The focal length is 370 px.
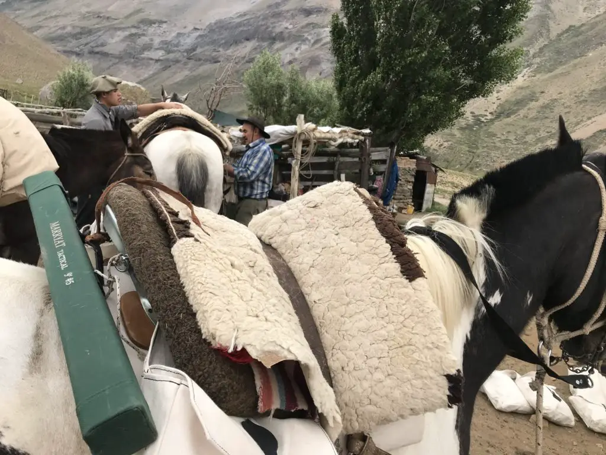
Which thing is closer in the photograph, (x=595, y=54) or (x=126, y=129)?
(x=126, y=129)

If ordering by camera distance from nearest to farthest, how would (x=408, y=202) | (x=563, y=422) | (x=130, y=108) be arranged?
(x=563, y=422)
(x=130, y=108)
(x=408, y=202)

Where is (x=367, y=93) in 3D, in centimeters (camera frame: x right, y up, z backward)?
(218, 454, -1248)

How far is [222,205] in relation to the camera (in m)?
5.41

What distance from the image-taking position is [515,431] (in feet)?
10.3

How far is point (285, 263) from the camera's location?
3.99 feet

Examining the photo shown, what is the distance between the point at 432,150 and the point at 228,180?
93.2 ft

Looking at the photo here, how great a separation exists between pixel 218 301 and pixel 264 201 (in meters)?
4.29

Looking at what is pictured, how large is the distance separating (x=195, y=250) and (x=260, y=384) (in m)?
0.36

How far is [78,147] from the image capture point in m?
3.67

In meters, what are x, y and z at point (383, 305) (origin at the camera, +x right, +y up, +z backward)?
(0.23, -0.22, -1.02)

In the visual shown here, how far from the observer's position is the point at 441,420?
1213mm

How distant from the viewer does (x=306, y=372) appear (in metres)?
0.85

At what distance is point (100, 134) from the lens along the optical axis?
3742 mm

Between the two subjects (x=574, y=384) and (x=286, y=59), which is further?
(x=286, y=59)

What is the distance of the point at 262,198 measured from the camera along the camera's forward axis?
5.04 m

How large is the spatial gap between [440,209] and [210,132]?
9.65 metres

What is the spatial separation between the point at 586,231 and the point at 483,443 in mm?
2455

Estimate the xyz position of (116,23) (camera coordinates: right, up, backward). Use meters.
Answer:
(-37.99, 41.48, -74.62)

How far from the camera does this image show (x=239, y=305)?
2.79ft

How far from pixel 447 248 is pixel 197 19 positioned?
92476mm

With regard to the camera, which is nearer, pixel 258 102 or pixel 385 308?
pixel 385 308

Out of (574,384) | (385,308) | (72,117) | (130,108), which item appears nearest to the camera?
(385,308)
